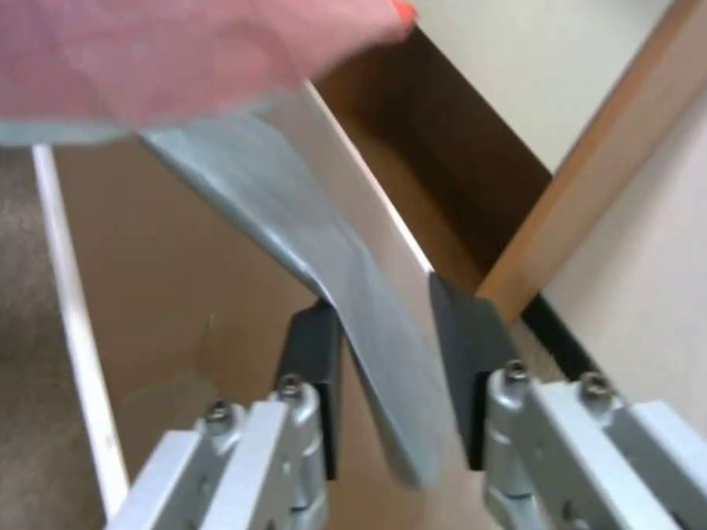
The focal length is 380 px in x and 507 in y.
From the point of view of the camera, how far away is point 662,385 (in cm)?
54.0

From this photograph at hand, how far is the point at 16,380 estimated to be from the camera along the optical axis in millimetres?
336

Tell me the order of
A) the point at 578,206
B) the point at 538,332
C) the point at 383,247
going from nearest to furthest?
the point at 383,247, the point at 578,206, the point at 538,332

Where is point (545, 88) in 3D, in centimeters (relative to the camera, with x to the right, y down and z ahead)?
(16.3, -11.3, 31.3)

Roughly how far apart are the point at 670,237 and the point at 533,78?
360mm

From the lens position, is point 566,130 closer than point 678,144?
Yes

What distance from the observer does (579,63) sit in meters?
0.292

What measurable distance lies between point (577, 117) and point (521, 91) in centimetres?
5.1

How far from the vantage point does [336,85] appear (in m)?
0.651

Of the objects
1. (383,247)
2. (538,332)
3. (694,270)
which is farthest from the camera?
(538,332)

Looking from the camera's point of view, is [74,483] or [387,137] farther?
[387,137]

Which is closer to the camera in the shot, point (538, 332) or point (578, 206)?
point (578, 206)

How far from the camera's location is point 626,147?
37.1 centimetres

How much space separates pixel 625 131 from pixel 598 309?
33.8cm

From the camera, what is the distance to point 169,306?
317 mm

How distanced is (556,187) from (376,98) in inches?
18.50

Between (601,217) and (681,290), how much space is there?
0.126 metres

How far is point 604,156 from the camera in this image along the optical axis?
329mm

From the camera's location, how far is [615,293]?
569 mm

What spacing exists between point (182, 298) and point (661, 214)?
617 mm

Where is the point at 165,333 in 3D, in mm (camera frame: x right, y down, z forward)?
(-167, 46, 334)

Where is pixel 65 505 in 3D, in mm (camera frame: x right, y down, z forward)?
(-234, 147, 304)

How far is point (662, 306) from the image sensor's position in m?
0.527
